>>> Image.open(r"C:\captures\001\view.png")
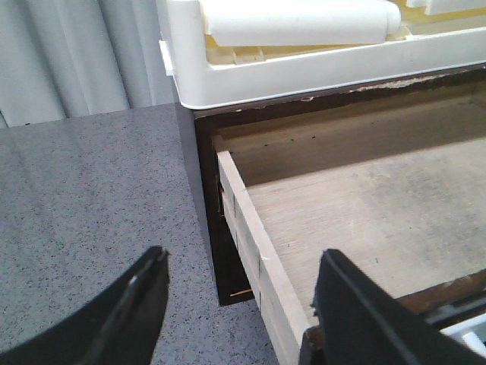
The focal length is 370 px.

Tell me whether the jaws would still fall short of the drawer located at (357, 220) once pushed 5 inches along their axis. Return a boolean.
true
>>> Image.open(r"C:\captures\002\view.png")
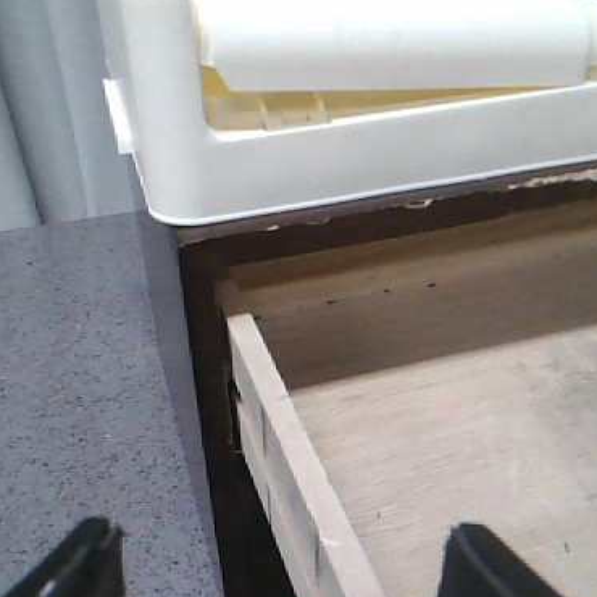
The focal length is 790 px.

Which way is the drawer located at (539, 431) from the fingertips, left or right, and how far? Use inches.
4.0 inches to the right
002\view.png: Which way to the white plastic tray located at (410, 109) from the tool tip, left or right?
right
